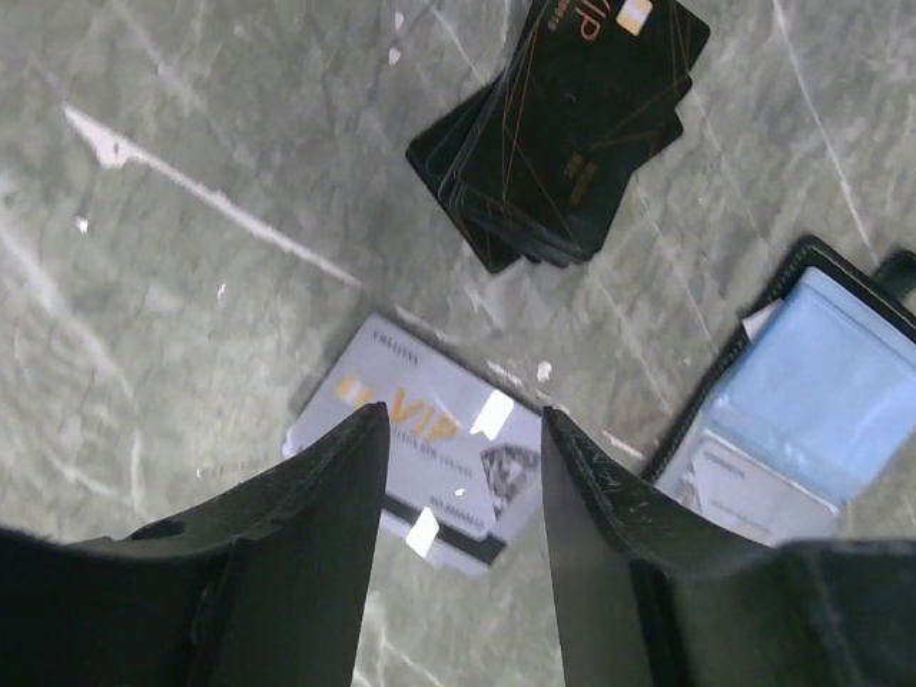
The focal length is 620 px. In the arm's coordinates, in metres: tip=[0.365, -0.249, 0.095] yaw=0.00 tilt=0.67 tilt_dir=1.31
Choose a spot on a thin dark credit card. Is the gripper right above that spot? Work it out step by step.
Thin dark credit card: pixel (598, 72)
Where the gripper would land: (431, 349)
Error right in the image: about 0.056 m
Error up in the image: about 0.093 m
Image right, in the arm's axes = (cos(yaw), sin(yaw)) = (cos(0.00), sin(0.00)) = (1.000, 0.000)
Image up, in the arm's axes = (-sin(yaw), cos(yaw)) = (0.000, 1.000)
Move = error right * image right + error up * image up = 0.056 * (1.000, 0.000) + 0.093 * (0.000, 1.000) = (0.056, 0.093) m
New position = tip + move = (0.365, -0.249) + (0.056, 0.093) = (0.421, -0.156) m
Length of the move = sqrt(0.056^2 + 0.093^2) = 0.109 m
Lined up (within 0.02 m)? 0.109 >= 0.02, so no
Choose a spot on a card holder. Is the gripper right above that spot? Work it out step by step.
Card holder: pixel (906, 272)
Where the gripper would land: (431, 349)
Error right in the image: about 0.201 m
Error up in the image: about 0.023 m
Image right, in the arm's axes = (cos(yaw), sin(yaw)) = (cos(0.00), sin(0.00)) = (1.000, 0.000)
Image up, in the arm's axes = (-sin(yaw), cos(yaw)) = (0.000, 1.000)
Move = error right * image right + error up * image up = 0.201 * (1.000, 0.000) + 0.023 * (0.000, 1.000) = (0.201, 0.023) m
New position = tip + move = (0.365, -0.249) + (0.201, 0.023) = (0.566, -0.226) m
Length of the move = sqrt(0.201^2 + 0.023^2) = 0.202 m
Lined up (within 0.02 m)? 0.202 >= 0.02, so no
